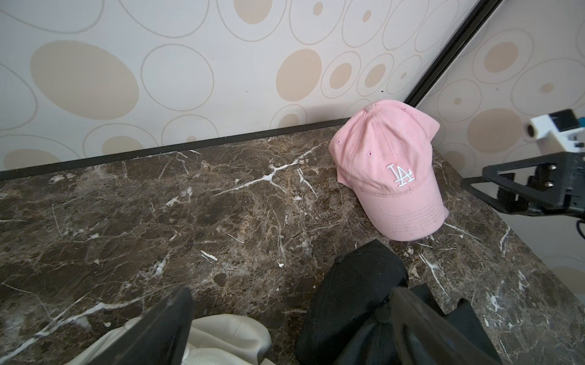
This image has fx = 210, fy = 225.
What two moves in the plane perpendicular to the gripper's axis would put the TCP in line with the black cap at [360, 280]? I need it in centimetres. Shift 8.5 centimetres right and 12.4 centimetres down.
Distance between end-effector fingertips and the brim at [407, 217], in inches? roughly 12.4 inches
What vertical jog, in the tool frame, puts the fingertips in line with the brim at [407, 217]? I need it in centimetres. The gripper should go 11.7 centimetres down.
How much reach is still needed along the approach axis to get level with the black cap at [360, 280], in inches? 4.2 inches forward.
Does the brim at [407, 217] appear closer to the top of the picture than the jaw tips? Yes.
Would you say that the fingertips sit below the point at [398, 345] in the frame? No.
